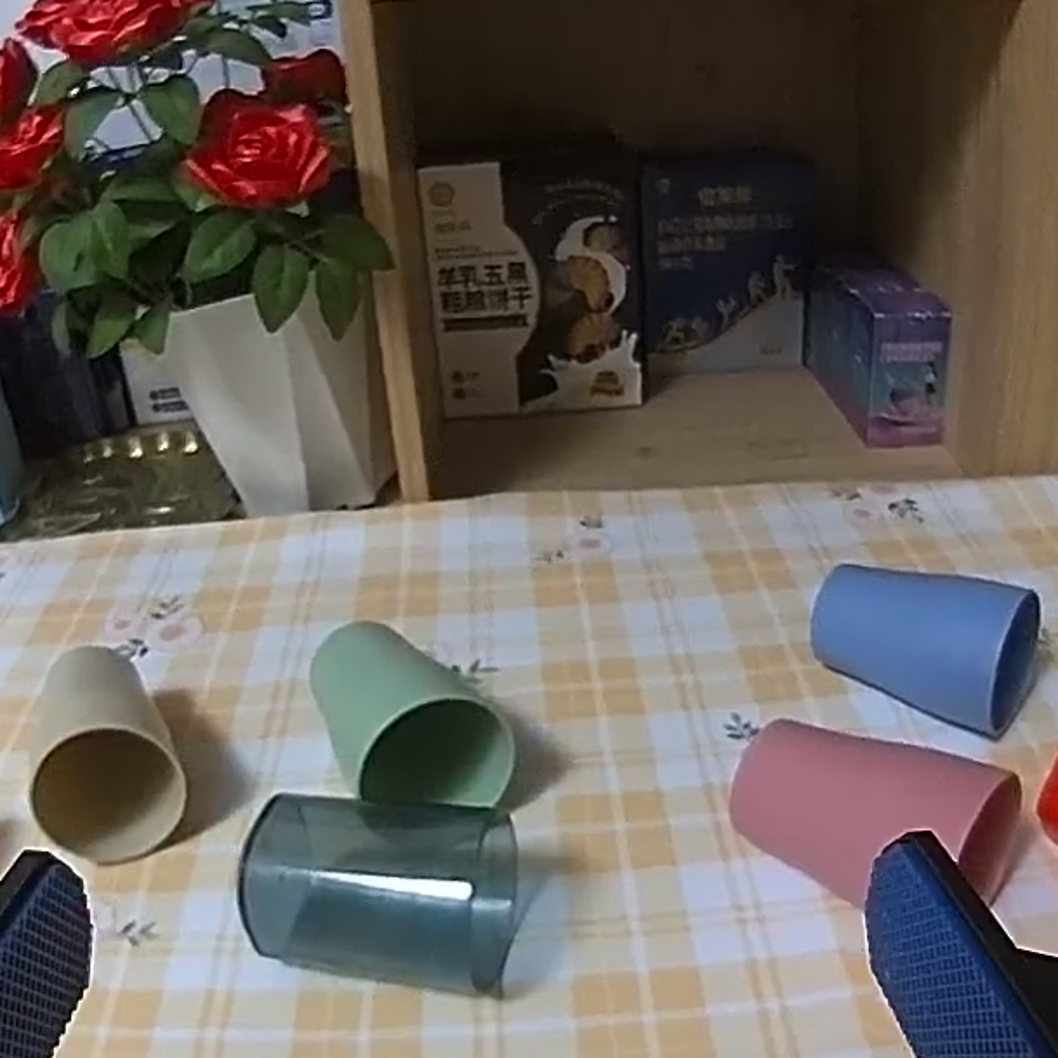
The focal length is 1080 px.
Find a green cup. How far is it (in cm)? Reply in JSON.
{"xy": [376, 671], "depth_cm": 47.1}
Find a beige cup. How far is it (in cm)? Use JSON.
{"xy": [105, 796], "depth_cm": 48.5}
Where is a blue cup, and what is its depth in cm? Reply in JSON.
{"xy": [944, 647], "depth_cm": 47.1}
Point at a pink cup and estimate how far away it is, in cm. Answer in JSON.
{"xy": [819, 796], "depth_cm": 39.5}
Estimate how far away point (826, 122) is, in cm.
90.6
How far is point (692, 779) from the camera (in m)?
0.48
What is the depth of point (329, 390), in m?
0.72
